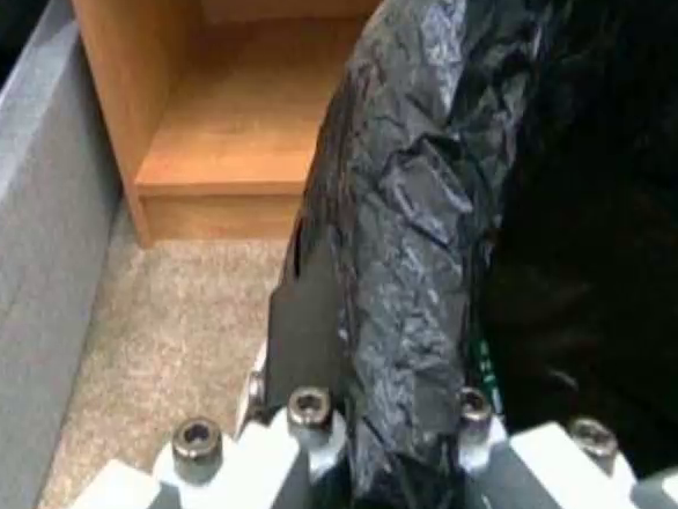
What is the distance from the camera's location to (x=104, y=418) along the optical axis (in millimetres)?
508

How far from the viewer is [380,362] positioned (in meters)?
0.09

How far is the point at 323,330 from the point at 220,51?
0.73 meters

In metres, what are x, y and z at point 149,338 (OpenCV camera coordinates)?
(-0.193, 0.064, 0.564)

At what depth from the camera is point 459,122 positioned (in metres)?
0.10

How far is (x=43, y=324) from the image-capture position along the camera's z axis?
474 millimetres

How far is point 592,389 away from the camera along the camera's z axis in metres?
0.23

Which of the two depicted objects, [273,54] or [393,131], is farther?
[273,54]

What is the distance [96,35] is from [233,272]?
22.4 cm

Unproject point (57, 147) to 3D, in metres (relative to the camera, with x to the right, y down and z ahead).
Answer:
(-0.264, -0.075, 0.514)

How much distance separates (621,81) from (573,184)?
32mm

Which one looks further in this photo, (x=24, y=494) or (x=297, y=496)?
(x=24, y=494)

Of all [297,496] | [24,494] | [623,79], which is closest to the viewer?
[297,496]

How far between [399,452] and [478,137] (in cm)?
4.4

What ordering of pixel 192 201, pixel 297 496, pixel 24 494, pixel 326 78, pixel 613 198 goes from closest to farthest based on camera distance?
pixel 297 496, pixel 613 198, pixel 24 494, pixel 192 201, pixel 326 78

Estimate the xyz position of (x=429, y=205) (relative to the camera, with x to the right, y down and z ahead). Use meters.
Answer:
(0.015, -0.006, 0.099)

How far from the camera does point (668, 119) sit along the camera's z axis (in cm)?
19.2

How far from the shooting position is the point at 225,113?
0.68 meters

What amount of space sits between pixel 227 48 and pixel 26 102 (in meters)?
0.34

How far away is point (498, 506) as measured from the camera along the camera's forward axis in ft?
0.30

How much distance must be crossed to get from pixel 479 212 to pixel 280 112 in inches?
23.57

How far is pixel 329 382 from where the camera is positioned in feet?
0.34

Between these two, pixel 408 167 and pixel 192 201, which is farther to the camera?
pixel 192 201
